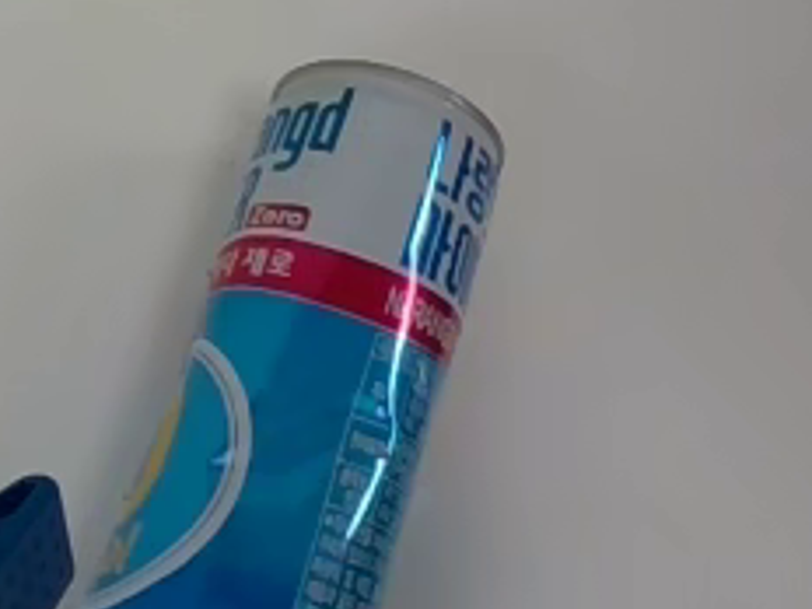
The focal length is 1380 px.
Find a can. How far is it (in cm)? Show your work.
Location: (239, 603)
Opposite edges: (178, 396), (415, 460)
Size in the image = sqrt((415 - 178)**2 + (460 - 396)**2) = 245 px
True size ~ 4.4 cm
Distance = focal length * true size / size in the image = 1380 * 4.4 / 245 = 24.8 cm
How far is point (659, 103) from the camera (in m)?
0.349
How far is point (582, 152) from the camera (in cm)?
33.6
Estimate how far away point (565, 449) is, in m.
0.300
